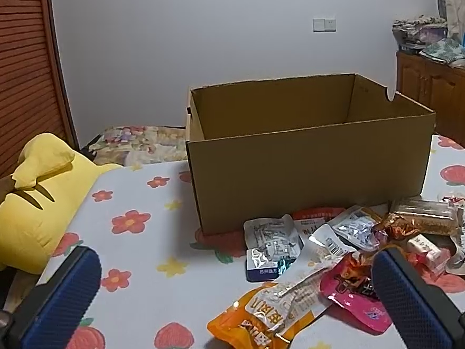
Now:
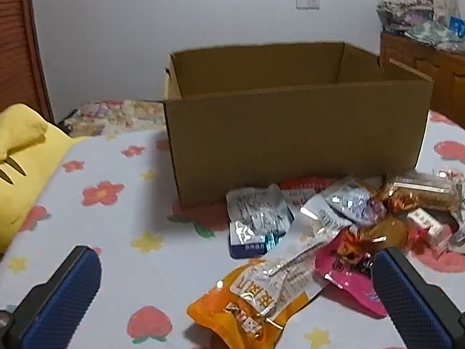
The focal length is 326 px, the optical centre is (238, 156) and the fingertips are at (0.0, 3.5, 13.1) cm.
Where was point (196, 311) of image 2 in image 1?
[215, 327]
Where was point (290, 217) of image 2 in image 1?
[301, 244]
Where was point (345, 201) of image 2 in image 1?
[351, 229]
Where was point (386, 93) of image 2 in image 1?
[391, 129]
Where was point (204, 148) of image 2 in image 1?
[223, 183]
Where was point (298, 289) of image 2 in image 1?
[305, 308]
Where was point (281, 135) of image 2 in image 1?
[292, 170]
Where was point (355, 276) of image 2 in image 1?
[357, 297]
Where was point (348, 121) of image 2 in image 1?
[354, 155]
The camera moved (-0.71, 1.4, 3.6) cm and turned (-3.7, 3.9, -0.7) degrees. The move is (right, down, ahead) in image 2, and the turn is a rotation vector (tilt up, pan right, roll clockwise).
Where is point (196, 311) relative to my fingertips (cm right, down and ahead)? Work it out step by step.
Match in image 1: (215, 327)
Lens distortion: too large to triangulate
Depth ≈ 20.8 cm
Right of the camera ≈ -2.9 cm
Down from the camera ≈ 10.8 cm
From the fingertips = (right, down, depth) − fingertips = (-2.9, 10.8, 20.8) − (0.0, 3.5, 13.1) = (-2.9, 7.3, 7.7) cm
Between the fingers? no
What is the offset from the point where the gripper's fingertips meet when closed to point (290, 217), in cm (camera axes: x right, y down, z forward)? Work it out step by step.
Match in image 1: (301, 244)
Lens distortion: too large to triangulate
Depth ≈ 31.5 cm
Right of the camera ≈ 5.2 cm
Down from the camera ≈ 6.0 cm
From the fingertips = (right, down, depth) − fingertips = (5.2, 6.0, 31.5) − (0.0, 3.5, 13.1) = (5.2, 2.5, 18.4) cm
Between the fingers? no
